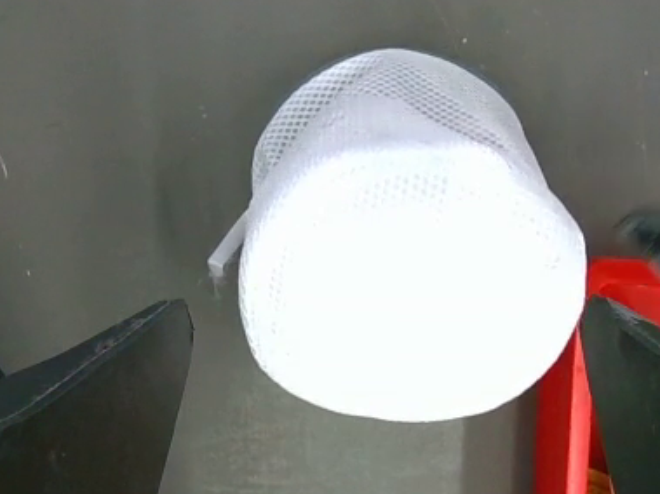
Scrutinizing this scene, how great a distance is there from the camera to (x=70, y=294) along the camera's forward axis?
1.325 feet

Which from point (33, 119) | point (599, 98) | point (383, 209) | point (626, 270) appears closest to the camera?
point (383, 209)

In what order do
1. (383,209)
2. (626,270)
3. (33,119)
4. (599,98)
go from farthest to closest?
1. (599,98)
2. (33,119)
3. (626,270)
4. (383,209)

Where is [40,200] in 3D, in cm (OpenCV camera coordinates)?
(-16.5, -2.7, 40.0)

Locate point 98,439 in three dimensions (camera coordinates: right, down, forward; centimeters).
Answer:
(-3.5, 2.9, 10.7)

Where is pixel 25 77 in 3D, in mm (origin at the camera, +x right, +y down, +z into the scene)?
(-173, -97, 395)

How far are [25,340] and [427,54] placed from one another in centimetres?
28.6

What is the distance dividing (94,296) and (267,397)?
0.118 metres

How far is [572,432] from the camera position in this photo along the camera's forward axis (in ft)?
1.194

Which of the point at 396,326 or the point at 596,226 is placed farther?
the point at 596,226

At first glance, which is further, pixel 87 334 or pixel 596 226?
pixel 596 226

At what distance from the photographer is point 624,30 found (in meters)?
0.440

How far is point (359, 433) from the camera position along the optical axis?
430 millimetres

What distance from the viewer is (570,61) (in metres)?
0.437

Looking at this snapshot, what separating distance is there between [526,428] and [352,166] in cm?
25.5

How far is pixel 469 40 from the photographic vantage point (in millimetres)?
427

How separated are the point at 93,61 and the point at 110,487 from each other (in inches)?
13.32

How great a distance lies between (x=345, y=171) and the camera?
0.920 ft

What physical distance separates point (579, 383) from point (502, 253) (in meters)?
0.127

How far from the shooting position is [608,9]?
438 millimetres

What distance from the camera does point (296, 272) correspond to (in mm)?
289

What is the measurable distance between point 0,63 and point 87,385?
350 millimetres

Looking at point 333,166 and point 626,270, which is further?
point 626,270
